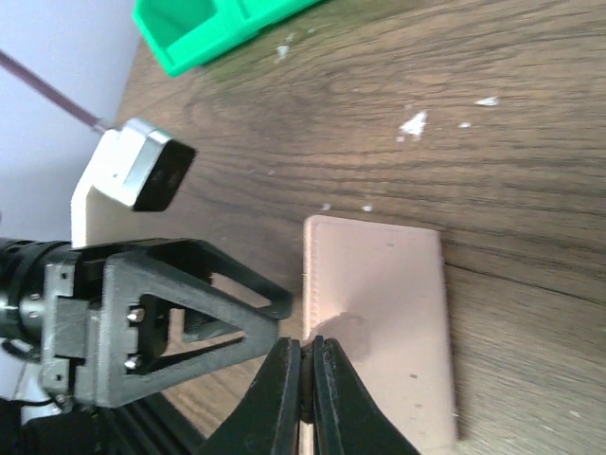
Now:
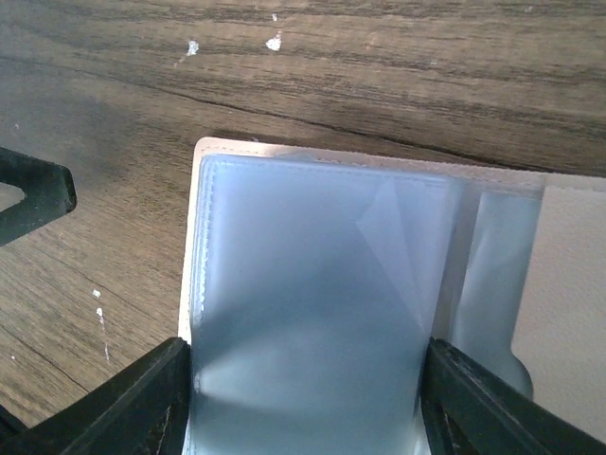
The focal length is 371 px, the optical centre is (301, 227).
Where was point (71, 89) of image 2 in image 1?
[258, 221]
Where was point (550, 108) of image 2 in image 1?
[494, 245]
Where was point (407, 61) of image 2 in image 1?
[429, 220]
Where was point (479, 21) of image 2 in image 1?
[461, 205]
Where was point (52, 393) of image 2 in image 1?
[215, 401]
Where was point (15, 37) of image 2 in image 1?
[231, 194]
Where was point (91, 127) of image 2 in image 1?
[266, 242]
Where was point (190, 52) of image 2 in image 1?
[325, 208]
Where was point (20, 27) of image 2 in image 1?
[235, 189]
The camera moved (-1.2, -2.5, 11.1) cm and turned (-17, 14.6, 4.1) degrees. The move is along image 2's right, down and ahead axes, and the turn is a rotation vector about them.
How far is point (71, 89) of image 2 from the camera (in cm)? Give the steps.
Match in image 1: (258, 221)
Lens distortion: small
Without the rotation = (258, 221) rotated by (17, -14.6, -4.1) degrees = (147, 109)
Parallax in x = 147 - 71 = 76 px
Pixels from centre = 147 - 301 = -154 px
Depth = (focal length · move right - pixels from centre · move ahead) / parallax = (371 · (-1.2) - (-154) · 11.1) / 76 = (-445.2 - (-1709.4)) / 76 = 1264.2 / 76 = 16.6 cm
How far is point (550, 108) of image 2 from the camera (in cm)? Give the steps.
Match in image 1: (494, 245)
Lens distortion: small
Without the rotation = (494, 245) rotated by (17, -14.6, -4.1) degrees = (387, 126)
Parallax in x = 387 - 550 = -163 px
Pixels from centre = 387 - 301 = 86 px
Depth = (focal length · move right - pixels from centre · move ahead) / parallax = (371 · (-1.2) - 86 · 11.1) / (-163) = (-445.2 - 954.6) / (-163) = -1399.8 / (-163) = 8.6 cm
